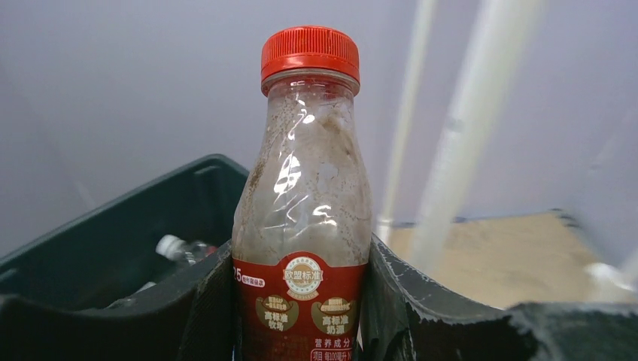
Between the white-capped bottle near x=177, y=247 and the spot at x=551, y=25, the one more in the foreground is the white-capped bottle near x=177, y=247.
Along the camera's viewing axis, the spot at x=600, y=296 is 53.3 cm out.
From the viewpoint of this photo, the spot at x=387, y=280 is 8.9 cm away.
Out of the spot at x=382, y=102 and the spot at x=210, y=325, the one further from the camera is the spot at x=382, y=102.
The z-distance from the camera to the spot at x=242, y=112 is 61.7 cm.
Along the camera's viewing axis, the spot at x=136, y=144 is 63.1 cm out.
